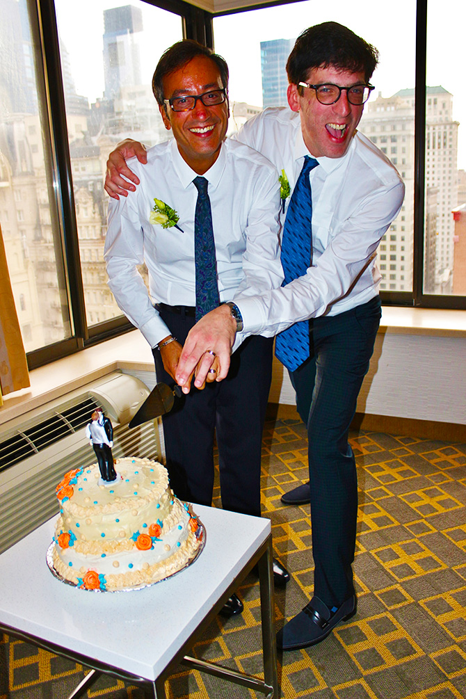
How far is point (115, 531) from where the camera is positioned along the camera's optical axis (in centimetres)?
117

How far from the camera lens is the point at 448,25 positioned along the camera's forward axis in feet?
10.5

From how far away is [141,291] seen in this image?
1950mm

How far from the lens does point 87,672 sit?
5.93 ft

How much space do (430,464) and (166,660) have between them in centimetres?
223

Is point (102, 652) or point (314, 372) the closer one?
point (102, 652)

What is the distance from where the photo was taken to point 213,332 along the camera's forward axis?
1.41 metres

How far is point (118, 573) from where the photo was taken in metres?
1.18

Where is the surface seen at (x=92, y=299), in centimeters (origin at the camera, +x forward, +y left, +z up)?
(322, 74, 26)

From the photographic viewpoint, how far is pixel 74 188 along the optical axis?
300 centimetres

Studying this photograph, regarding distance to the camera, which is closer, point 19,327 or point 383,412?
point 19,327

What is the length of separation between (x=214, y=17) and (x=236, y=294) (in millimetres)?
2833

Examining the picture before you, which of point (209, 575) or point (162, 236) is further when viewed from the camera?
point (162, 236)

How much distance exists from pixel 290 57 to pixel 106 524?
1362mm

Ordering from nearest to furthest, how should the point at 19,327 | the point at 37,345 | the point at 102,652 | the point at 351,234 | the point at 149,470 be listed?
the point at 102,652, the point at 149,470, the point at 351,234, the point at 19,327, the point at 37,345

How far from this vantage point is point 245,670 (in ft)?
5.77

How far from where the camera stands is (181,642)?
1.08 metres

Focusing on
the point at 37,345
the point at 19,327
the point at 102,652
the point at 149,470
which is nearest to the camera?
the point at 102,652

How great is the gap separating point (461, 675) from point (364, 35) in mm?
3168

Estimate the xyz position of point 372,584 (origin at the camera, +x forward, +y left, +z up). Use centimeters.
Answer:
(211, -48, -81)

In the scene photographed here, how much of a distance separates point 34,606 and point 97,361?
5.93ft

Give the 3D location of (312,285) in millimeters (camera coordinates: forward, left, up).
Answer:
(1670, -217, 174)

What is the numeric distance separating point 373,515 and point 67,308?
1.73 metres
